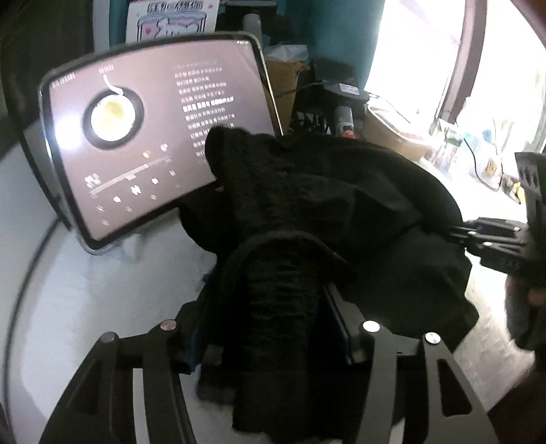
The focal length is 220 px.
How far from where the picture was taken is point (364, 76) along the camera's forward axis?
1.089 feet

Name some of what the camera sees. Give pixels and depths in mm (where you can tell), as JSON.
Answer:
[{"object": "ribbed elastic waistband", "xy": [282, 288], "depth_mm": 86}, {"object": "black pants", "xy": [325, 193]}, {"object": "lit tablet", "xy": [148, 136], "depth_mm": 161}]

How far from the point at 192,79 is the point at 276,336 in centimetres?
22.5

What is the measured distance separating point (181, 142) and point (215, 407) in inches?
8.88

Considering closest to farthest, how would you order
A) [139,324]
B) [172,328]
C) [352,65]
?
[172,328]
[139,324]
[352,65]

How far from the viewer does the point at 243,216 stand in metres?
0.102

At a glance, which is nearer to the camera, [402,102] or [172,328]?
[172,328]

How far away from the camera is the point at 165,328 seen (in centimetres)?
6.7

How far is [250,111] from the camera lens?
8.91 inches

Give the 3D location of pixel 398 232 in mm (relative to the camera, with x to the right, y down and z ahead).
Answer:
(89, 7, 137)

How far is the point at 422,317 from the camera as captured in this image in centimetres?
9.8

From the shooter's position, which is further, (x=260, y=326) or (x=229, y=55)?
(x=229, y=55)

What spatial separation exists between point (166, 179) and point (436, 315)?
0.237 metres

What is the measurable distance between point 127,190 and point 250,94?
16.9cm

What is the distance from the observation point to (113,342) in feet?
0.186

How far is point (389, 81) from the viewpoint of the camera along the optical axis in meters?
0.368

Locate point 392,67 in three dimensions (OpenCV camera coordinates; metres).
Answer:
(0.265, -0.346, 0.338)

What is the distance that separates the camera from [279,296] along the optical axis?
8.5 cm
